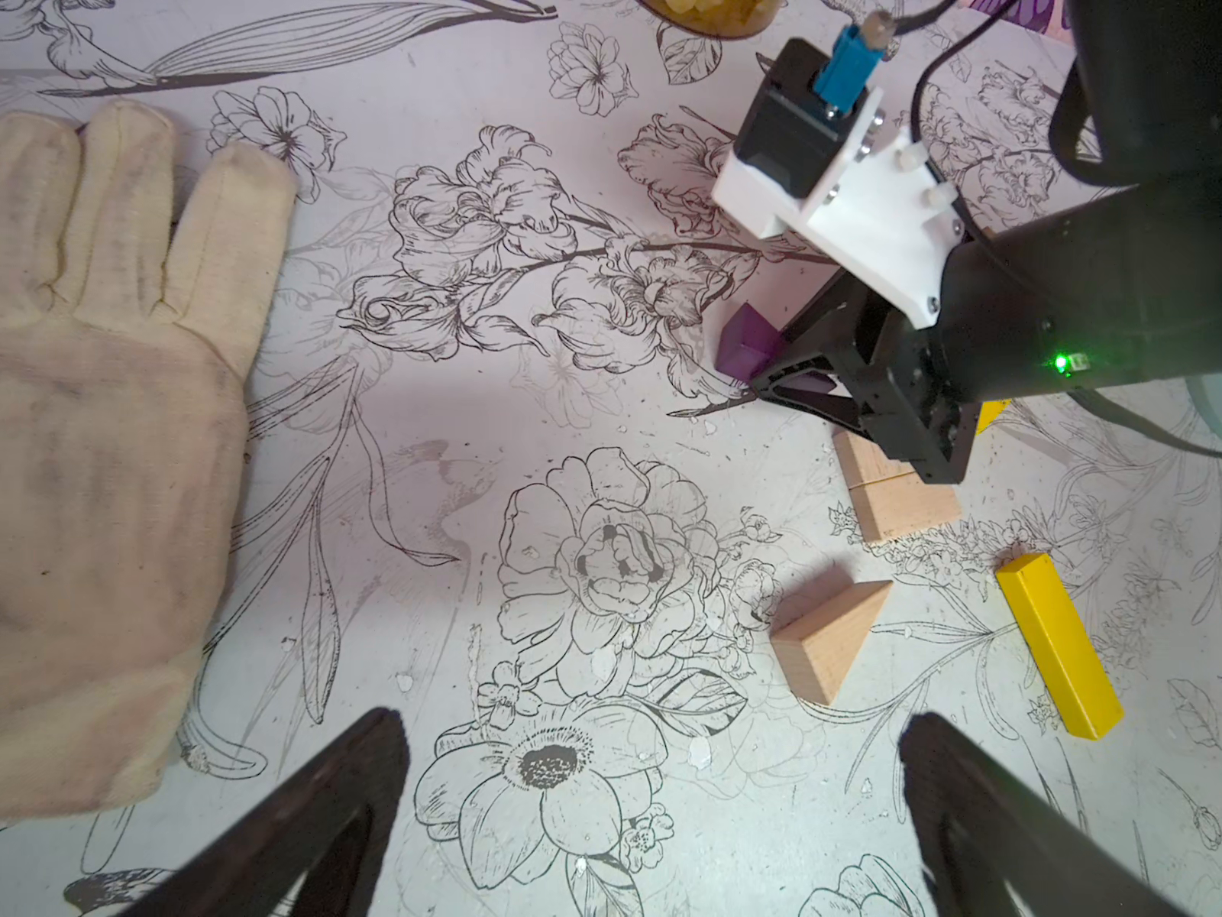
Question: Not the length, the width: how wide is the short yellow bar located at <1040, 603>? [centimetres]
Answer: 3.3 centimetres

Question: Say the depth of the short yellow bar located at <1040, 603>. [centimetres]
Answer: 29.0 centimetres

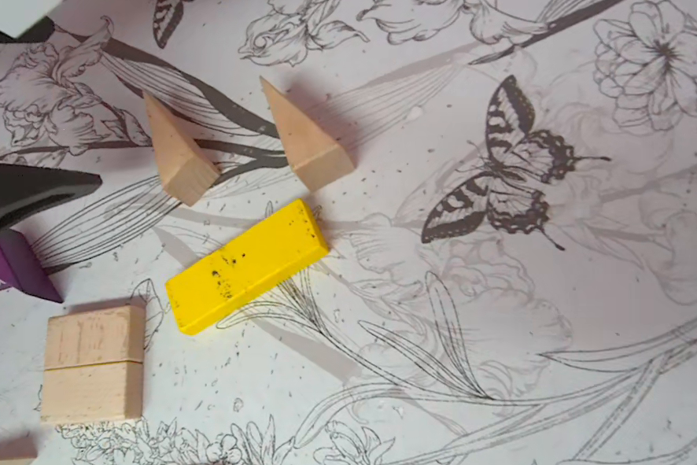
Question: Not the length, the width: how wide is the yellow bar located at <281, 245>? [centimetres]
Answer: 3.3 centimetres

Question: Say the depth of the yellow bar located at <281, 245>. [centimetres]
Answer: 28.0 centimetres

